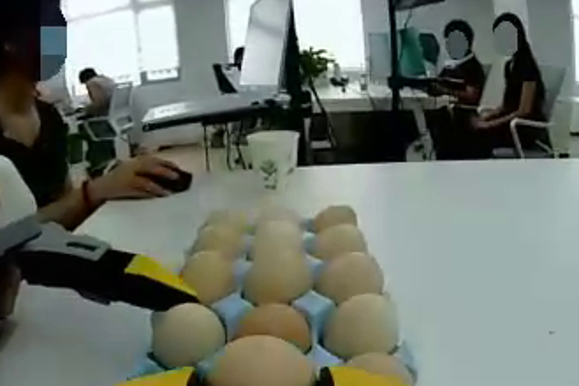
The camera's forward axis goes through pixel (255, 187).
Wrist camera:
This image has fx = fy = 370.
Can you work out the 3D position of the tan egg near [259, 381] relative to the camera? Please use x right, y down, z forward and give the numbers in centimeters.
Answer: (0.0, 5.6, 10.3)
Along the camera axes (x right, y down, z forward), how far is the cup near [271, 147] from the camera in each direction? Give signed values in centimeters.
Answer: (1.6, -6.5, 48.0)
